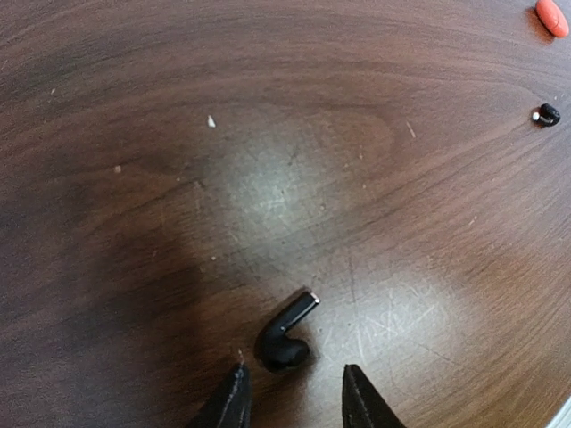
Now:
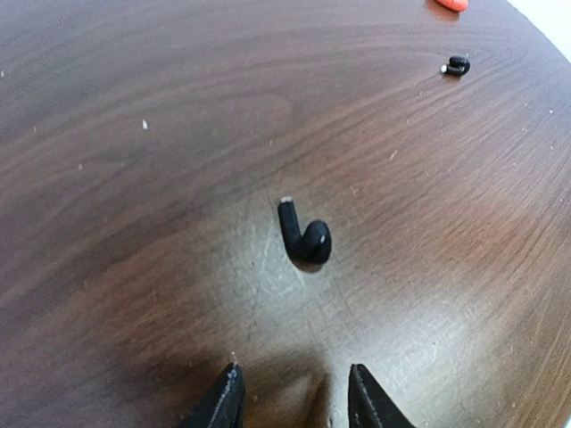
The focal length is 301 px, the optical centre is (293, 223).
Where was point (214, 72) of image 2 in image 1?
[308, 60]
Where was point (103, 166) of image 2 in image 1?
[151, 175]
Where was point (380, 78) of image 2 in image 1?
[480, 117]
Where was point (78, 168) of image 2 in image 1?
[115, 169]
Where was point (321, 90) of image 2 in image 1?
[425, 121]
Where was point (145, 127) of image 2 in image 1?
[212, 127]
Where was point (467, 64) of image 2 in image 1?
[556, 118]
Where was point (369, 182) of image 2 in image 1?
[445, 251]
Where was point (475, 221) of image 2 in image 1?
[512, 299]
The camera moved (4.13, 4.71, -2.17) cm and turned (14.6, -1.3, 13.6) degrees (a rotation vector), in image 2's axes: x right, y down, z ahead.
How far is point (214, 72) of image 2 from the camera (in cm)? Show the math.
Same point in image 1: (308, 60)
Lens distortion: too large to triangulate
Depth ≈ 15.3 cm
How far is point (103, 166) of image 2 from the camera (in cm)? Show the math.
Same point in image 1: (151, 175)
Lens distortion: too large to triangulate
Depth ≈ 12.1 cm
